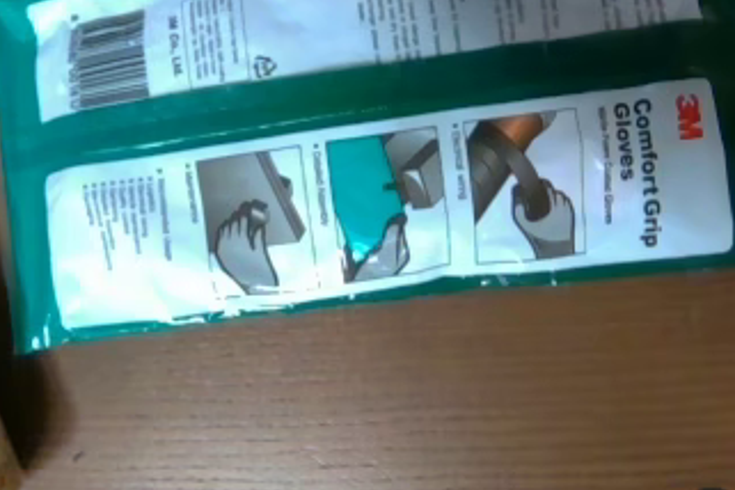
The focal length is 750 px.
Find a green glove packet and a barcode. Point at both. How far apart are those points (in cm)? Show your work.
Green glove packet: pixel (415, 113), depth ≈ 25.9 cm
Barcode: pixel (106, 51), depth ≈ 27.7 cm
Offset across the image ≈ 11.6 cm
Depth offset = 27.7 − 25.9 = 1.8 cm
Distance = √(offset across the image² + depth offset²) = √(11.6² + 1.8²) = 11.7 cm
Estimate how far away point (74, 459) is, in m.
0.300
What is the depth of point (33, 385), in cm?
30.1
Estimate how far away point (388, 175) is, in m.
0.259
